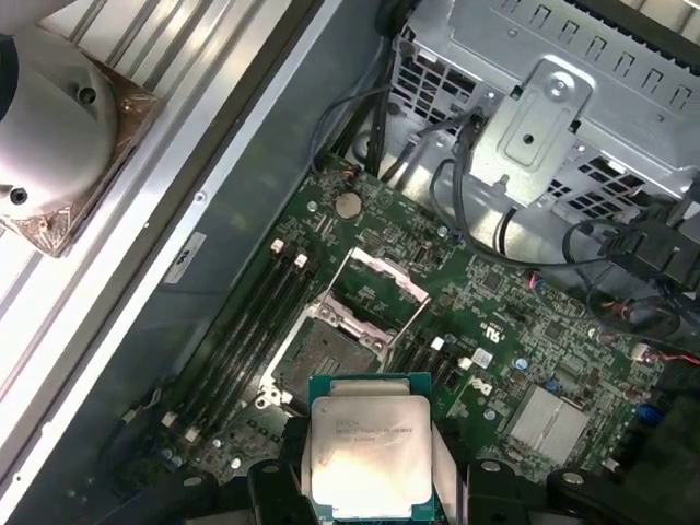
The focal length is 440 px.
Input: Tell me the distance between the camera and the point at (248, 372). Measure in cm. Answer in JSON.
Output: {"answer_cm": 32.2}
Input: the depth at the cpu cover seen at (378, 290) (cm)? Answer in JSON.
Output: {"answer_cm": 32.8}
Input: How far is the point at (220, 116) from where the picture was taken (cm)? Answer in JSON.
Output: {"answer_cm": 18.5}
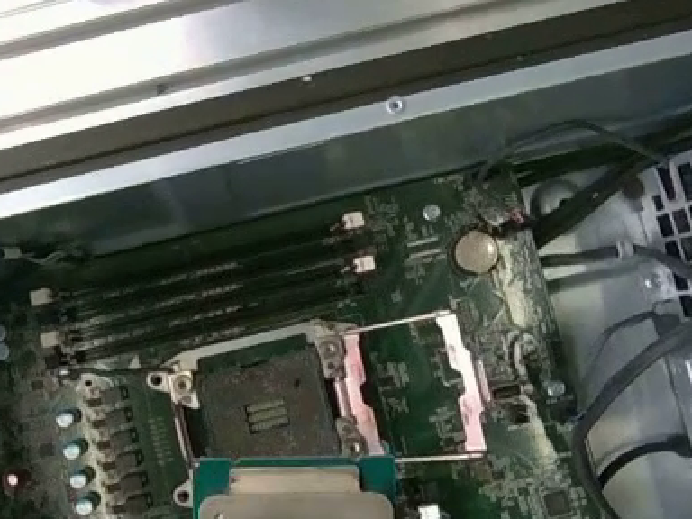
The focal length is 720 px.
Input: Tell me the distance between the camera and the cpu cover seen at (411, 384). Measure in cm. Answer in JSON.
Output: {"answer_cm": 34.1}
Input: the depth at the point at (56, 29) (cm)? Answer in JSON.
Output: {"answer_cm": 36.7}
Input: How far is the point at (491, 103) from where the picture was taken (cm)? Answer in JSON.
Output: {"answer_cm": 20.8}
